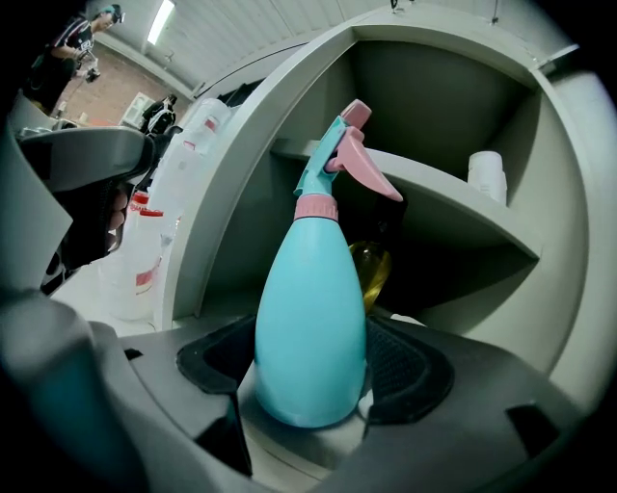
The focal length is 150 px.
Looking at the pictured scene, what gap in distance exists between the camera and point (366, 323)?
0.257 feet

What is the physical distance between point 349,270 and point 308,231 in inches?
1.29

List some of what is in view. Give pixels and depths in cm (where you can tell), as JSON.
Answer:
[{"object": "bottle", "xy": [310, 318], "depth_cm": 6.7}, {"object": "white container", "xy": [487, 175]}, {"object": "open grey locker", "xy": [453, 231]}]

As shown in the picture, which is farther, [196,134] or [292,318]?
[196,134]

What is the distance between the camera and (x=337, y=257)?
0.08 m

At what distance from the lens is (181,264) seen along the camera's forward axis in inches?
3.49

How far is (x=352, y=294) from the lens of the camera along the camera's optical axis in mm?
76

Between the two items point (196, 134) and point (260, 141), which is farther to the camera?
point (196, 134)

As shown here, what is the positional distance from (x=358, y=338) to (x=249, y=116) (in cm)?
16.6

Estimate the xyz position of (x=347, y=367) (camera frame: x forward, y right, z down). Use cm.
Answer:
(6.3, 2.0, 6.6)

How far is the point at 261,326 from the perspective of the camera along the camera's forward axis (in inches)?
2.87

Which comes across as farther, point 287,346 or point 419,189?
point 419,189

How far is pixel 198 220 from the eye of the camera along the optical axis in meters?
0.09

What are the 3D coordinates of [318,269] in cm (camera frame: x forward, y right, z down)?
(7.4, 0.4, 1.3)

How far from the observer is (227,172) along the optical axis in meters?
0.09

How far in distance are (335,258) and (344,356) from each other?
0.175 ft

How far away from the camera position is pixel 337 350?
0.210ft
